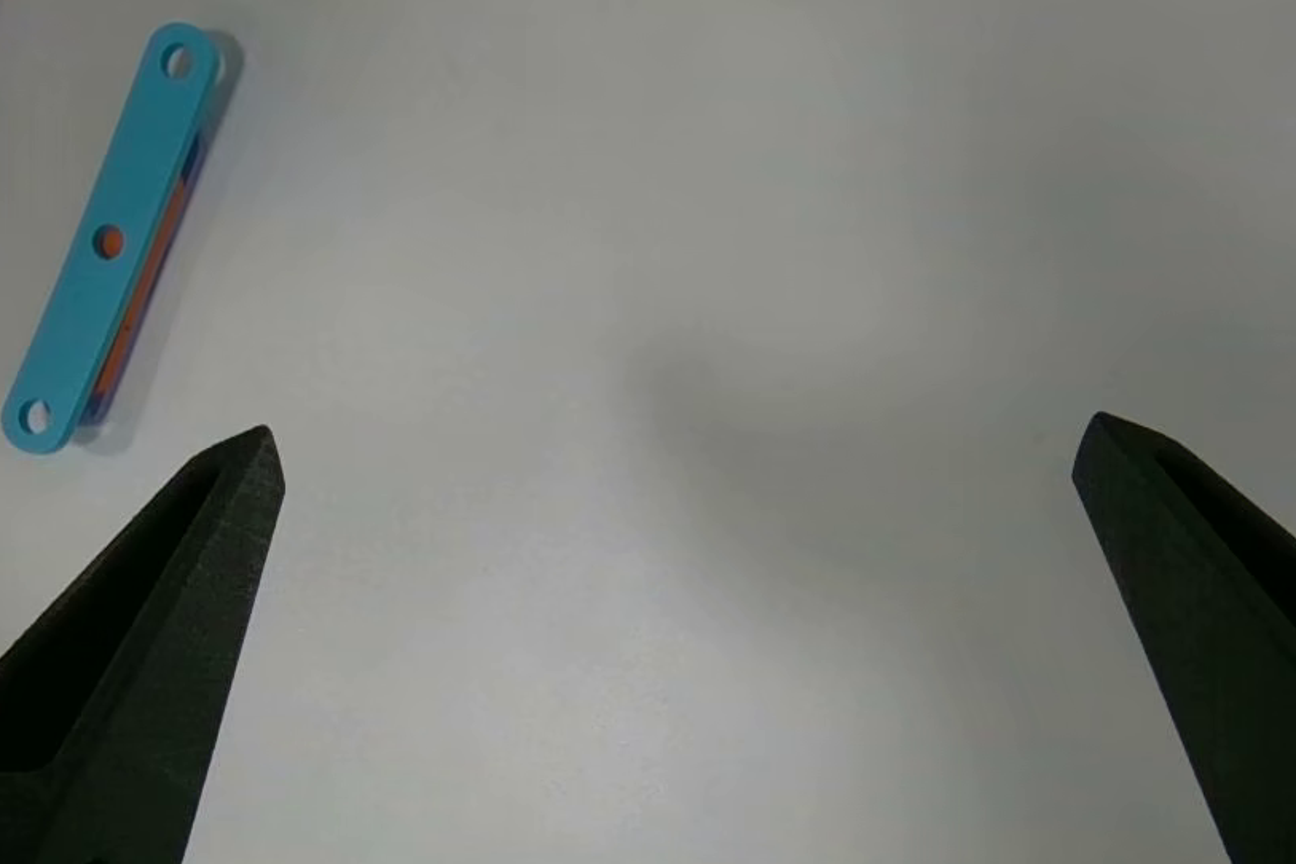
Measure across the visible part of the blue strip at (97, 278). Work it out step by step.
Physical size ≈ 11.8 cm
Edge pixels: (29, 452), (197, 29)
Size in pixels = √((197 − 29)² + (452 − 29)²) = 455 px
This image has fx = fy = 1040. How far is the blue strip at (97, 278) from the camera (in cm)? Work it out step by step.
Distance from the camera = focal length × physical size ÷ size in pixels = 1040 × 11.8 ÷ 455 = 27.0 cm
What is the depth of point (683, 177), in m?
0.255
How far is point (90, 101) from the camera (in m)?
0.284
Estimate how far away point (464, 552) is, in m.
0.263
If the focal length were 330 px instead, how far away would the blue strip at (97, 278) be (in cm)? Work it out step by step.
Distance from the camera = focal length × physical size ÷ size in pixels = 330 × 11.8 ÷ 455 = 8.6 cm
